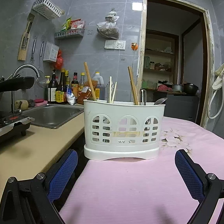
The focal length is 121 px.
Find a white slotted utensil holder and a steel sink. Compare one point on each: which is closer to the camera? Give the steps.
White slotted utensil holder: pixel (123, 130), depth ≈ 24.0 cm
Steel sink: pixel (54, 114), depth ≈ 73.0 cm
Comparison: 24.0 < 73.0
Closer to the camera: white slotted utensil holder
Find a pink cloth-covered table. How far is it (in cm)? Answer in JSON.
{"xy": [144, 190], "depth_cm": 16.7}
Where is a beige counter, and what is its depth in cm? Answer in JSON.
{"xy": [32, 147], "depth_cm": 23.2}
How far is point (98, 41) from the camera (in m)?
0.857
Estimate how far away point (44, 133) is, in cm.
31.5
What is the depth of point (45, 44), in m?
0.656
